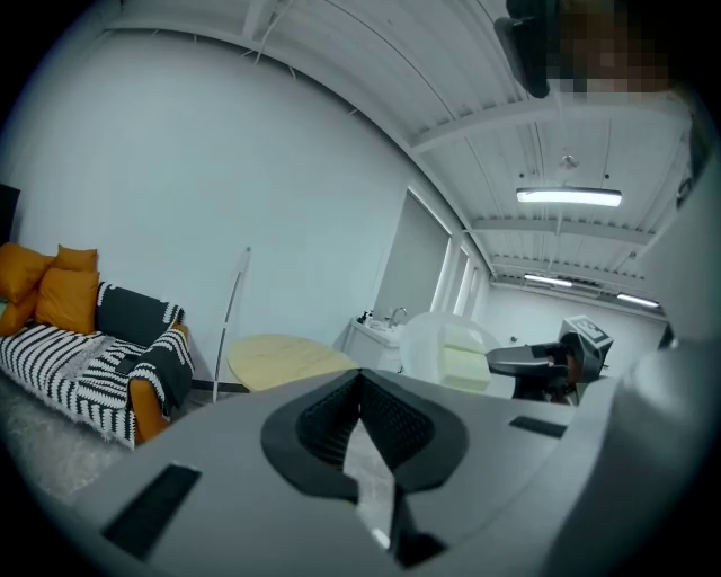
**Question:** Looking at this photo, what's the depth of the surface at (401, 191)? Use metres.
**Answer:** Roughly 1.725 metres.

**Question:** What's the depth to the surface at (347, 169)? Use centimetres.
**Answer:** 130.5 centimetres or so.

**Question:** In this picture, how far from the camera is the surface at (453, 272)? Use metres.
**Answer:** 2.767 metres.

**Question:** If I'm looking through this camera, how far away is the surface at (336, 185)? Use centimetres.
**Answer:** The surface at (336, 185) sits about 127.6 centimetres away.

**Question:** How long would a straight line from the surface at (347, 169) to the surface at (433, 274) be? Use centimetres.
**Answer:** It's about 198.4 centimetres.

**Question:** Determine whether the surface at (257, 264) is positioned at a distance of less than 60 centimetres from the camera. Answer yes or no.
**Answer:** No.

